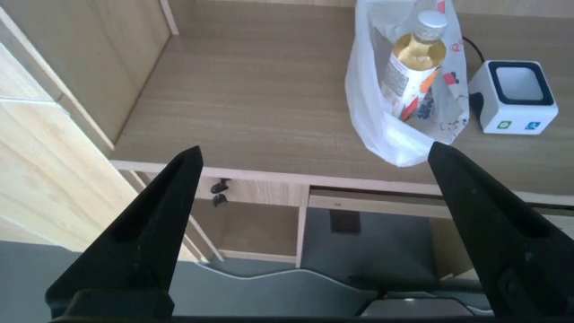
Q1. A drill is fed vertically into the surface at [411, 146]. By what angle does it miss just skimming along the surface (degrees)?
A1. 11

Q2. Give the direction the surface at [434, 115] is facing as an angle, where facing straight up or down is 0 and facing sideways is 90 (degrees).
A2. 71

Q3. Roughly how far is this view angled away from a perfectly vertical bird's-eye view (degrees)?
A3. 34

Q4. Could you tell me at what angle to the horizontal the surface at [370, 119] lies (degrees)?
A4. 82

